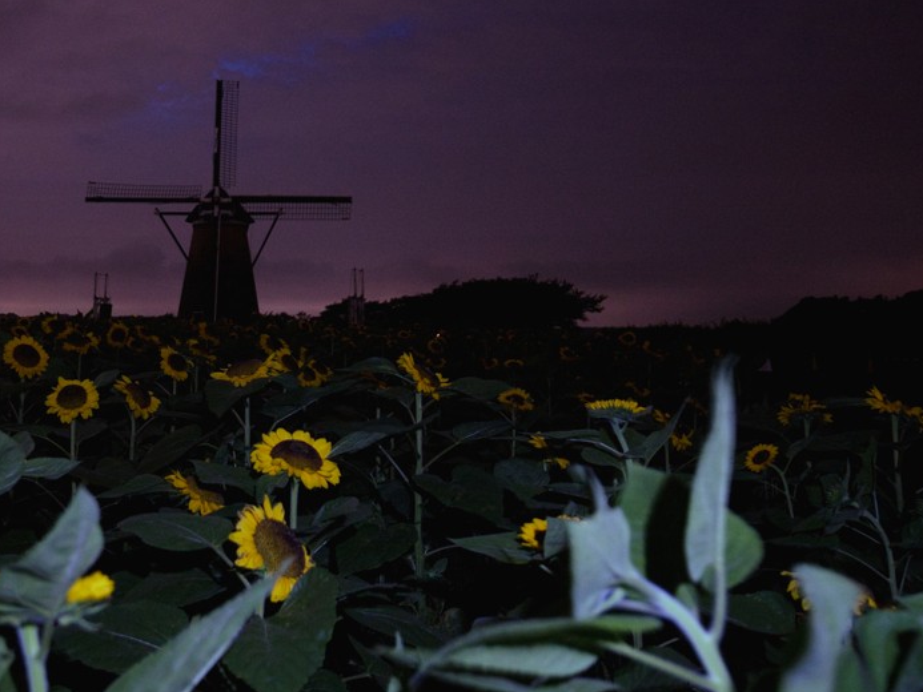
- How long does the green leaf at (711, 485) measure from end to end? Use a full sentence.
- The actual length of the green leaf at (711, 485) is close to 0.17 m.
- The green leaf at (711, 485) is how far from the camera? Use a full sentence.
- The range from the camera to the green leaf at (711, 485) is 0.69 m.
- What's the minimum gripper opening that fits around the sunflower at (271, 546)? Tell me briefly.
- The sunflower at (271, 546) is approximately 0.15 m in width.
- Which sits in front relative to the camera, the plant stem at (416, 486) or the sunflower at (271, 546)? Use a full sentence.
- The nearer to the camera, of the plant stem at (416, 486) and the sunflower at (271, 546), is the sunflower.
